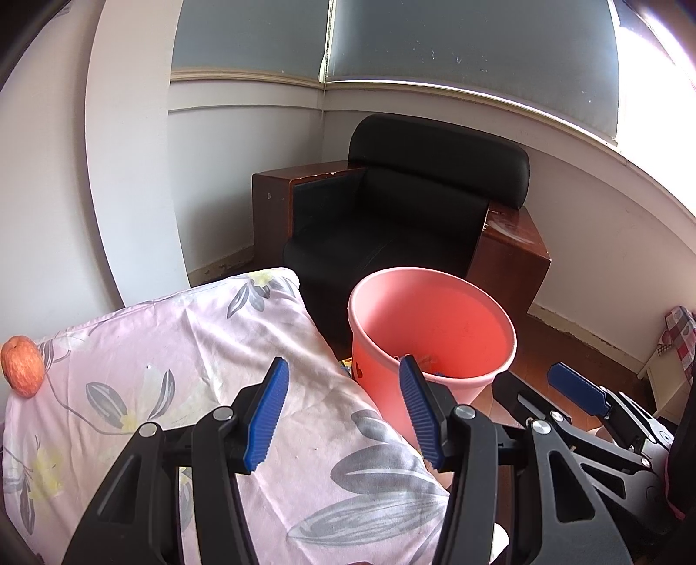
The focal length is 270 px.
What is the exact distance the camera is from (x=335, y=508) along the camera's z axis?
161mm

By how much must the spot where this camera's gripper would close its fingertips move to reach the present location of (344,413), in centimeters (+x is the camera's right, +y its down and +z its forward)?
(-0.1, 7.6, 10.4)

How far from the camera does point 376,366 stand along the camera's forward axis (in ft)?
0.897

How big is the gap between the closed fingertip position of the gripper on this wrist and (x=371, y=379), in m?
0.180

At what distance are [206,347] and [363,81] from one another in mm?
1430

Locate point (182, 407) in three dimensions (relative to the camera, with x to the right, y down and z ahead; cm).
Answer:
(-16.5, 11.3, 21.7)

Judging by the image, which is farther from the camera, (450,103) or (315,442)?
(450,103)

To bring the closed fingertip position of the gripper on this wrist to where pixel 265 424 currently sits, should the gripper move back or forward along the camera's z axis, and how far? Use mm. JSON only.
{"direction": "back", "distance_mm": 48}

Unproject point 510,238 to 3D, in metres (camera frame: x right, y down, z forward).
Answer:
(0.369, -0.128, 0.515)

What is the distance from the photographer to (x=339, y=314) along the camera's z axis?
0.815 meters

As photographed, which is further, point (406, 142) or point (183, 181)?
point (406, 142)

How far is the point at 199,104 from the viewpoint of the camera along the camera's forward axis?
73.8 cm

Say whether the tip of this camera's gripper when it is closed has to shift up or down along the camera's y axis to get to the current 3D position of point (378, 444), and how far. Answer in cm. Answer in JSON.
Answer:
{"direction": "down", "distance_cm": 9.5}

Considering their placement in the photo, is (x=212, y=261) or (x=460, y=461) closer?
(x=460, y=461)

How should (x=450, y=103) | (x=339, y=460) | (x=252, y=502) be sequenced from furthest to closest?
(x=450, y=103) > (x=339, y=460) > (x=252, y=502)

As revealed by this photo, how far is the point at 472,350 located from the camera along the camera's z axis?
0.386 meters

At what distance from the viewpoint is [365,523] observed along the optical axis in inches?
5.91

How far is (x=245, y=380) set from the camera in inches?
10.22

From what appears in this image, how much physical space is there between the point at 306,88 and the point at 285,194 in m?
0.863

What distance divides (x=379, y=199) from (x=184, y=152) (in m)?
0.845

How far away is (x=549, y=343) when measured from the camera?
3.382 feet

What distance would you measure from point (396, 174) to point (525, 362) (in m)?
0.970

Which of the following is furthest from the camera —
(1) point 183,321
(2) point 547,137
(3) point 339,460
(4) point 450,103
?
(4) point 450,103

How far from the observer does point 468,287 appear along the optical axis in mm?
386

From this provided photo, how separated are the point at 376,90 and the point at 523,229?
102.8cm

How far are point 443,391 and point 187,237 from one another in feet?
4.029

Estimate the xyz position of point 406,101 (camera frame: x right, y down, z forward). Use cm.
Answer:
(29.2, -93.7, 102.6)
